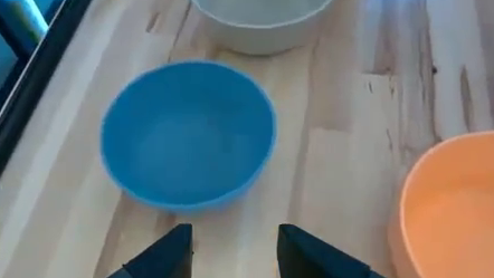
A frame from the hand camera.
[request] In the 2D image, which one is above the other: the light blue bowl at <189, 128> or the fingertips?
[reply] the light blue bowl at <189, 128>
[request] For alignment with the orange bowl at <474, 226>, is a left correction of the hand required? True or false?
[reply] false
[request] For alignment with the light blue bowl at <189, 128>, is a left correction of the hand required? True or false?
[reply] true
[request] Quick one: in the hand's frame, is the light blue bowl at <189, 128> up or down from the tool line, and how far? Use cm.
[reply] down by 2.5 cm
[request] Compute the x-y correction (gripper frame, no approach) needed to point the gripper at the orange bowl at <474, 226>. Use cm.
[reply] right by 22.2 cm; down by 8.8 cm
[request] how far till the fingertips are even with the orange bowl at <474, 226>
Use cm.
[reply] approx. 18.0 cm
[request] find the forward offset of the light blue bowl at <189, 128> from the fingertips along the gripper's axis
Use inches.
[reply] approx. 11.0 in
